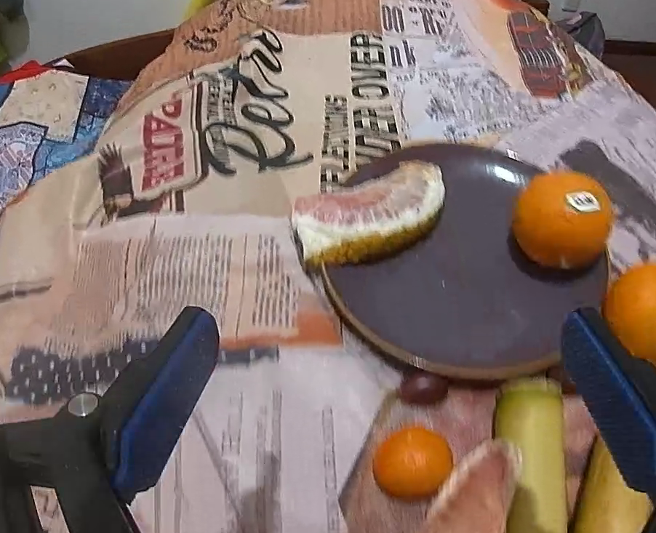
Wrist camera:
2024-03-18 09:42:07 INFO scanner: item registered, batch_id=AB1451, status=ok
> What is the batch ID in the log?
AB1451
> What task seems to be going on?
Sorting fruit onto a plate
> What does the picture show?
A gripper with blue-padded jaws reaches over a newspaper-print cloth with a dark plate holding an orange fruit and a citrus wedge, and more fruit around it.
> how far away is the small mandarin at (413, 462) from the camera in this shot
184 millimeters
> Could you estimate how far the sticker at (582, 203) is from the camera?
235 millimeters
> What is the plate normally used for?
It is used for holding or serving food.
